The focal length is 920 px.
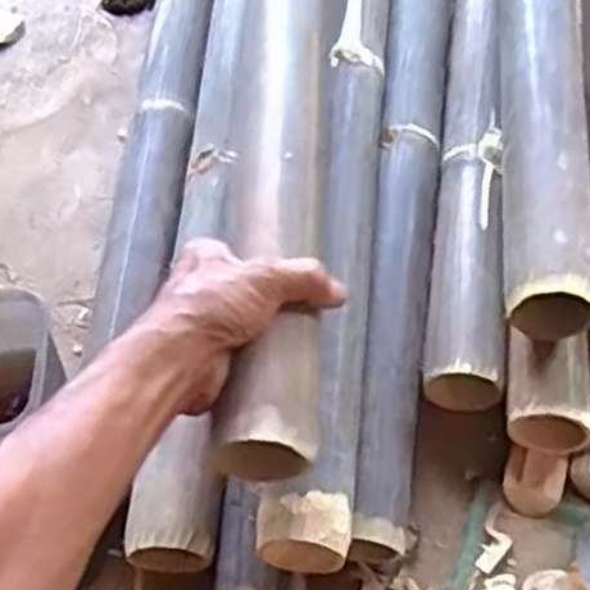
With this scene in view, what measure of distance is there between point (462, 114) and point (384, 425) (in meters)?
0.316

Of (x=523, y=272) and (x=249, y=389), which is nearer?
(x=249, y=389)

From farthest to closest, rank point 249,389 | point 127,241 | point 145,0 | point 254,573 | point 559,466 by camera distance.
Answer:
point 145,0
point 127,241
point 559,466
point 254,573
point 249,389

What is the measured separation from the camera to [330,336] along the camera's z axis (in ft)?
2.079

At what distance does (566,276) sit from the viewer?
62.7 cm

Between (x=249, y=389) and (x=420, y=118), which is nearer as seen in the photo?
(x=249, y=389)

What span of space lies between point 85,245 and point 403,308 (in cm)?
31.3

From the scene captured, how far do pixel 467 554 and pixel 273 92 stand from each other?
13.89 inches

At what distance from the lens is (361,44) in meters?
0.805

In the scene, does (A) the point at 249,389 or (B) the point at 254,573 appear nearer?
(A) the point at 249,389

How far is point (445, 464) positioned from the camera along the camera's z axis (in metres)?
0.702

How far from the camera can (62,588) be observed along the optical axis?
37.8cm

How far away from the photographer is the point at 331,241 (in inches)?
26.93

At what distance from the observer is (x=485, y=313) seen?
0.690m

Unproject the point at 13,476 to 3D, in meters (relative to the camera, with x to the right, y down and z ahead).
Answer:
(-0.117, 0.075, 0.383)

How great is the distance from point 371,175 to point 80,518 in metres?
0.427

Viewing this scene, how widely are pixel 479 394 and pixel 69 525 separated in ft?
1.271

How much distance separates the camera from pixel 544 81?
73.1 centimetres

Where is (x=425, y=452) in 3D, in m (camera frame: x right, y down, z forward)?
(0.099, 0.120, 0.704)

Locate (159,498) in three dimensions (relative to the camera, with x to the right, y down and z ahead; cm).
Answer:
(-9.1, 13.6, 62.1)

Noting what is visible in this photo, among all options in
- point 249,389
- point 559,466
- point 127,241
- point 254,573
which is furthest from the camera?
point 127,241

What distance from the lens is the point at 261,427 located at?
0.486 meters

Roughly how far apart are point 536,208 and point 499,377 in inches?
5.00
